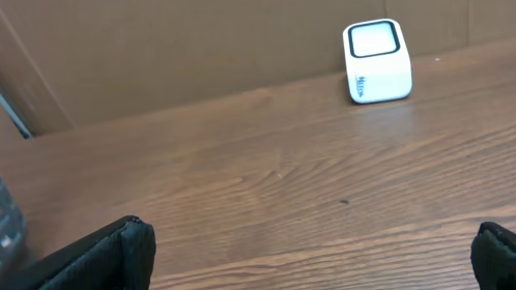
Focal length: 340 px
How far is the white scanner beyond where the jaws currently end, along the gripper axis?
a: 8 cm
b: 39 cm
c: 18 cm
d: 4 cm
b

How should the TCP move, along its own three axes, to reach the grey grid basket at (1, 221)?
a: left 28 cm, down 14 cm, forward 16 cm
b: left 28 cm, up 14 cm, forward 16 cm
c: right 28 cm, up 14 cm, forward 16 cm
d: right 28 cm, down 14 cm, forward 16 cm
a

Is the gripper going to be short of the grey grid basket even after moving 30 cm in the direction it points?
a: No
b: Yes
a

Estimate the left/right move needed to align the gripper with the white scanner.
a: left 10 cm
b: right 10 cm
b

